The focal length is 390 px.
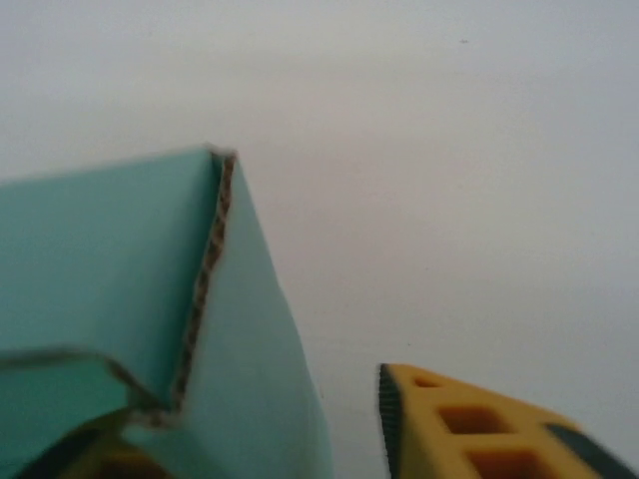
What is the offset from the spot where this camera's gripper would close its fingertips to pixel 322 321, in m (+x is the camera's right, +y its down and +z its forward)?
(0.000, 0.001, 0.078)

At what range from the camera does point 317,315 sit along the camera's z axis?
0.172 metres

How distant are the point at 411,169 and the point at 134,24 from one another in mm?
210

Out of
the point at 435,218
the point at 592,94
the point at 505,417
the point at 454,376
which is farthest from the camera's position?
the point at 592,94

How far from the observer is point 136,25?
25.7 cm

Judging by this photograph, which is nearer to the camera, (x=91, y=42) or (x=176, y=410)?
(x=176, y=410)

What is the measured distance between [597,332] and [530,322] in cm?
2.8

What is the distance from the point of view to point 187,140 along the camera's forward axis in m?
0.215

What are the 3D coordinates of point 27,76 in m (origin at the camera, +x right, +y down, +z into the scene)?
(-0.182, -0.101, 0.239)

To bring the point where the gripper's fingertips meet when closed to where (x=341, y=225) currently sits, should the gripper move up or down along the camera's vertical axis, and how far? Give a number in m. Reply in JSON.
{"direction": "up", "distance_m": 0.042}

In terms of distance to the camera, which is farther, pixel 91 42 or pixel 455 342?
pixel 91 42

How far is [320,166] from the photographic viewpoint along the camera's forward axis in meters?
0.206

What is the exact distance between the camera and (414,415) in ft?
0.225

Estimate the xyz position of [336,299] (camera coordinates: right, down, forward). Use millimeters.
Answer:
(7, 27, 175)

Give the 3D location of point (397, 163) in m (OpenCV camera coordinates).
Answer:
(0.040, -0.040, 0.206)

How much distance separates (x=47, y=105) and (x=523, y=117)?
0.906ft

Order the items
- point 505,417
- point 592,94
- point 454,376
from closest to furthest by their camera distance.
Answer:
point 505,417, point 454,376, point 592,94

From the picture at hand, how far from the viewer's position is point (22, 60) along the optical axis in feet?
0.804

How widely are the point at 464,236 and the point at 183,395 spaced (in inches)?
5.91

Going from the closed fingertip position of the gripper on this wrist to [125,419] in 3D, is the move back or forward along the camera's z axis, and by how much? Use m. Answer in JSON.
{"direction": "back", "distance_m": 0.025}

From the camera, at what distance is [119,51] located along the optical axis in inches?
9.72

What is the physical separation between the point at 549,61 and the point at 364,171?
141mm

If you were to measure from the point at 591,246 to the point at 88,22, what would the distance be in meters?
0.330

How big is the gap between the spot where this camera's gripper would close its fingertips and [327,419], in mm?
72

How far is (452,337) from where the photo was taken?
167 millimetres

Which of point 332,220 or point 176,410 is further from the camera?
point 332,220

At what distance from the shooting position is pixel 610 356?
162 millimetres
